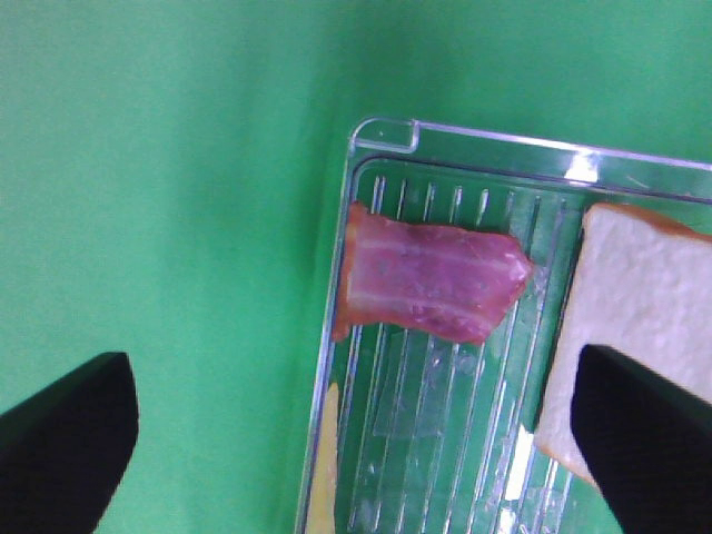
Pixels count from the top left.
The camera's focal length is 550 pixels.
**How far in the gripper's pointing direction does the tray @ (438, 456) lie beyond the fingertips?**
9.6 cm.

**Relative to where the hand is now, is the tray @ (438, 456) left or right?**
Right.

